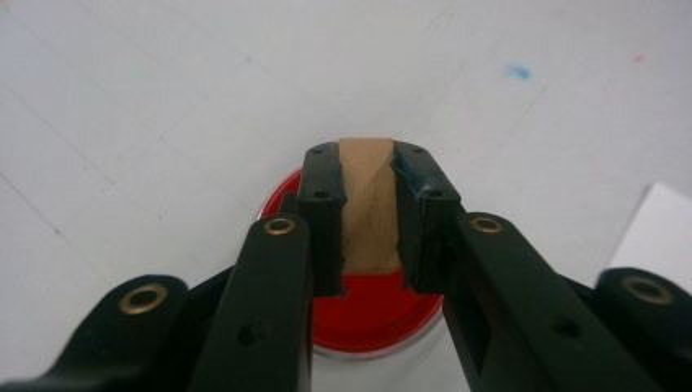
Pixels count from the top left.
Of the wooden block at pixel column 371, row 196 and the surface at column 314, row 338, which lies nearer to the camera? wooden block at pixel column 371, row 196
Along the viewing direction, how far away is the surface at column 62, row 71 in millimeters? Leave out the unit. 189
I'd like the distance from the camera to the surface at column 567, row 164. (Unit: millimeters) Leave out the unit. 156
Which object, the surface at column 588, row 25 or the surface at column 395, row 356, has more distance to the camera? surface at column 588, row 25
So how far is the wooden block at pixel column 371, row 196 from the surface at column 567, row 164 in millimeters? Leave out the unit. 108
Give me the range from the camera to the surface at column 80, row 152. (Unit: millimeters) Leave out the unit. 170
